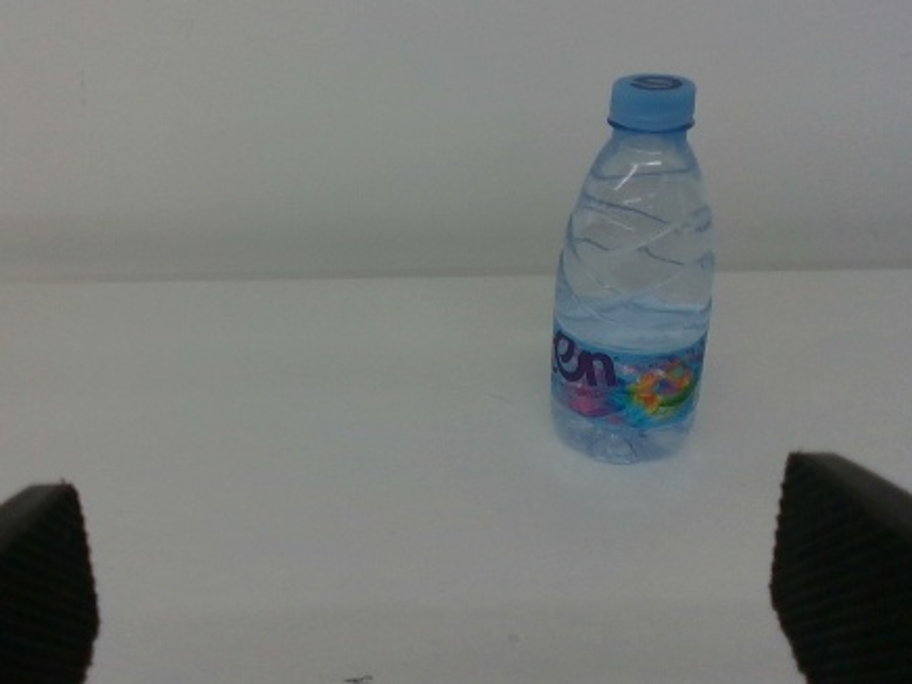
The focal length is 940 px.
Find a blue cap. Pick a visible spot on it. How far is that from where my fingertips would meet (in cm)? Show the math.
Where the fingertips would meet: pixel (443, 567), depth ~ 11.9 cm
Blue cap: pixel (654, 99), depth ~ 35.5 cm
Ahead = object depth - fingertip depth = 35.5 - 11.9 = 23.6 cm
Right of the fingertips ~ 9.3 cm
Down from the fingertips ~ -11.3 cm
Total distance = sqrt(ahead**2 + right**2 + down**2) = sqrt(23.6**2 + 9.3**2 + (-11.3)**2) = 27.8 cm
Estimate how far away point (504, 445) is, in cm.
44.4
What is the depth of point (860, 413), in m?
0.458
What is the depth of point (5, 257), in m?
0.655
